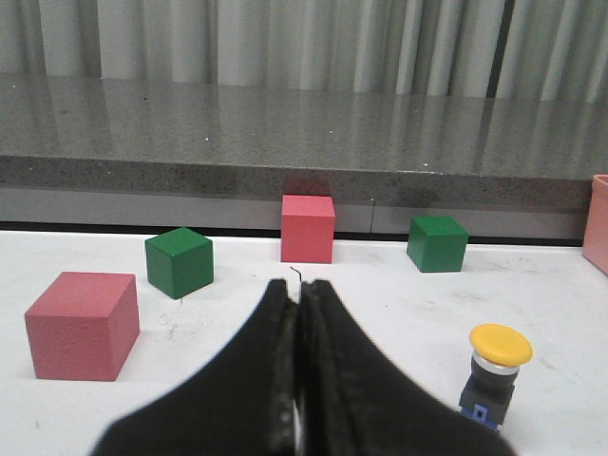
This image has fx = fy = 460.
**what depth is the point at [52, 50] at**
1092 mm from the camera.

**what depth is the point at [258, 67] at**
1149 mm from the camera.

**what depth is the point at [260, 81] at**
1169 mm from the camera.

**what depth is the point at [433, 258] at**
524 mm from the camera.

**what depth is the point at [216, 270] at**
514 mm from the camera.

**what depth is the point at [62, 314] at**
333 mm from the camera.

